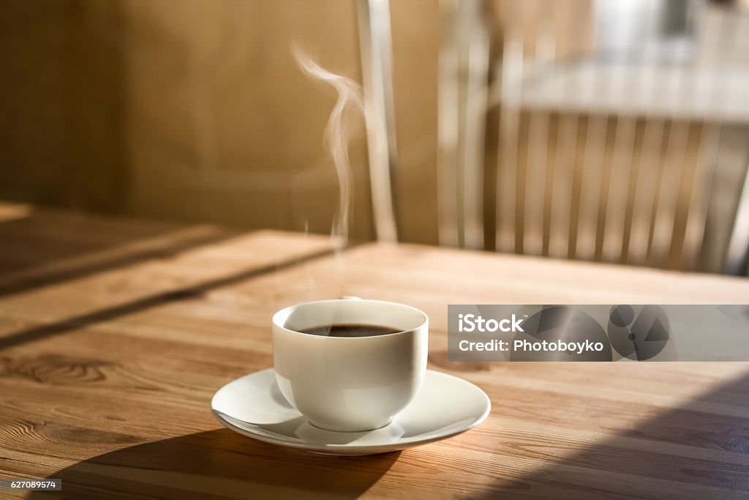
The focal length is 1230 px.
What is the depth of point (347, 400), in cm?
64.0
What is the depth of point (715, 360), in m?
0.811
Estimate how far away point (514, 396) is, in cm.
74.8
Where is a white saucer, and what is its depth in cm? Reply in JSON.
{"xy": [404, 432], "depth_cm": 65.7}
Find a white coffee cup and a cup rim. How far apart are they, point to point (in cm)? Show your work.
White coffee cup: at (350, 362), depth: about 63.6 cm
Cup rim: at (347, 338), depth: about 63.2 cm
Difference in the image plane: about 1.2 cm
Depth difference = 63.6 - 63.2 = 0.4 cm
Straight-line distance = sqrt(difference in the image plane^2 + depth difference^2) = sqrt(1.2^2 + 0.4^2) = 1.3 cm
